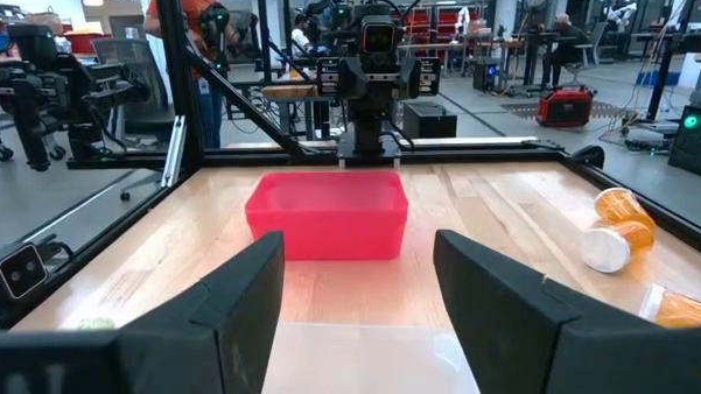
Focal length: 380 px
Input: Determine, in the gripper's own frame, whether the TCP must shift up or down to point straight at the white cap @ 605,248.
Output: Down
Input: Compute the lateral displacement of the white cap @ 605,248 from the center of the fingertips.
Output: Right 27.6 cm
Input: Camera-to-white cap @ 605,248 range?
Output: 38.9 cm
